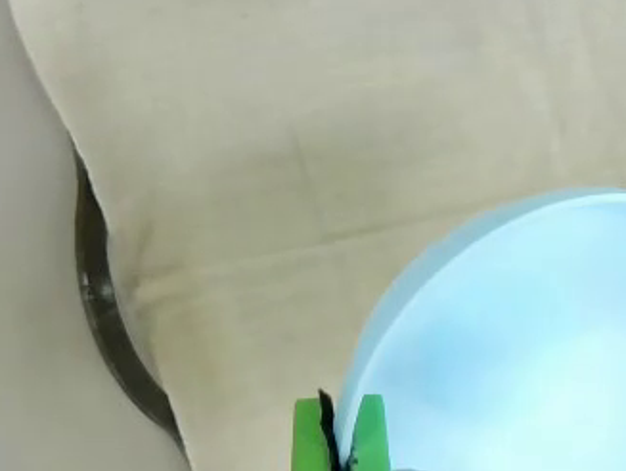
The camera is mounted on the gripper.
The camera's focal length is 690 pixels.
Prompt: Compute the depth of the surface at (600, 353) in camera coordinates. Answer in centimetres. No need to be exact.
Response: Its depth is about 16 cm.

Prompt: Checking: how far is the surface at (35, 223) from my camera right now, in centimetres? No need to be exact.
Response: 28 cm or so.

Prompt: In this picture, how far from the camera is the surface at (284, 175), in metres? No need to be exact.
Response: 0.27 m, roughly.

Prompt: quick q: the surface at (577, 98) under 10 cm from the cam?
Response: No

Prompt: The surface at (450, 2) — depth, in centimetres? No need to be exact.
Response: Close to 26 cm.

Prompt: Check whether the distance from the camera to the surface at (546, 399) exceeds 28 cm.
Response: No

